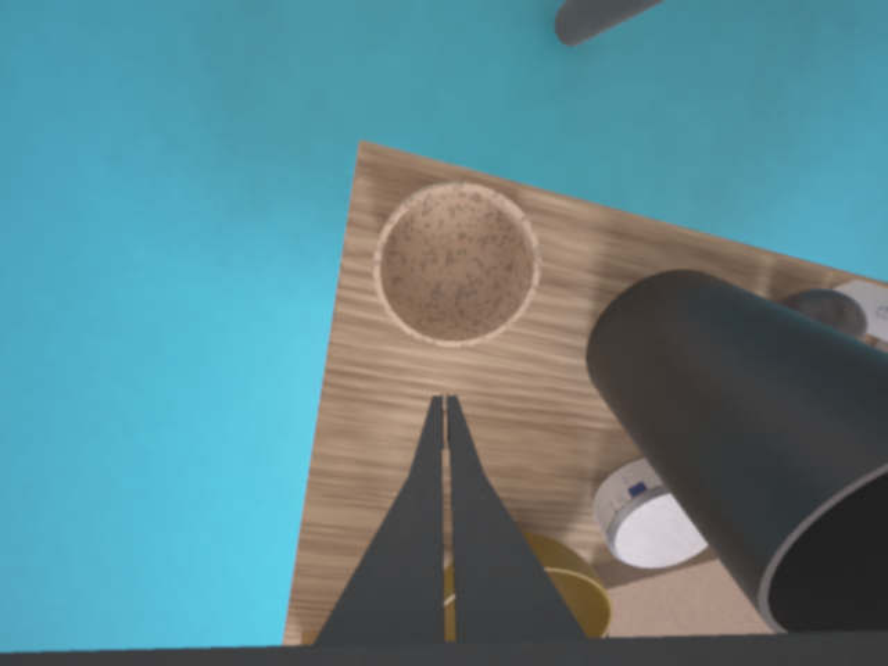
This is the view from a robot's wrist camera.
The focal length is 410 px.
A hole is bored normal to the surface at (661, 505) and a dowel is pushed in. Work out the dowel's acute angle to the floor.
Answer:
90°
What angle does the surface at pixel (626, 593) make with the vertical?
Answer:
90°
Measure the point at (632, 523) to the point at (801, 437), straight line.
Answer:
7in
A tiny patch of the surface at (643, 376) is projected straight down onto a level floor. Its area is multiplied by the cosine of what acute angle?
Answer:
89°
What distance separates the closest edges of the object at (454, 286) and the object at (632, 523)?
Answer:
7in
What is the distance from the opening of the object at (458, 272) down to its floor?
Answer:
1in
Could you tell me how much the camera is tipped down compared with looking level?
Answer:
64°
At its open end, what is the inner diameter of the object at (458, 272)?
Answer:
3in
